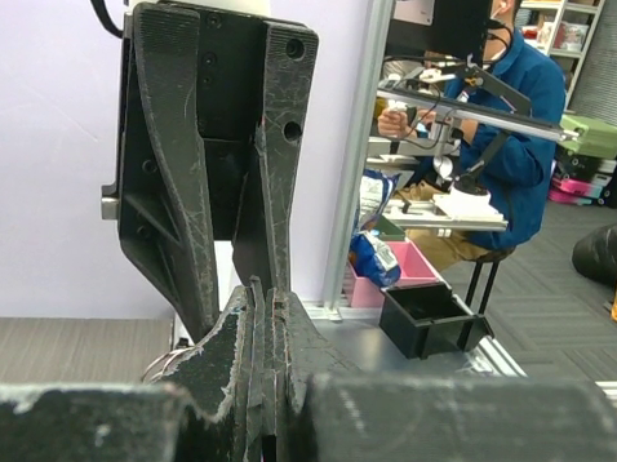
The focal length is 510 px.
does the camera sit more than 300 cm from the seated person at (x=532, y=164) nope
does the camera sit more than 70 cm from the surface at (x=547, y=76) yep
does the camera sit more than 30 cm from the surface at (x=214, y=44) nope
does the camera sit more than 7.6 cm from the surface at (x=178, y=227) yep
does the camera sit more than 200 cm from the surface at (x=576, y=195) yep
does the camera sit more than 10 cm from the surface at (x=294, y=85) yep
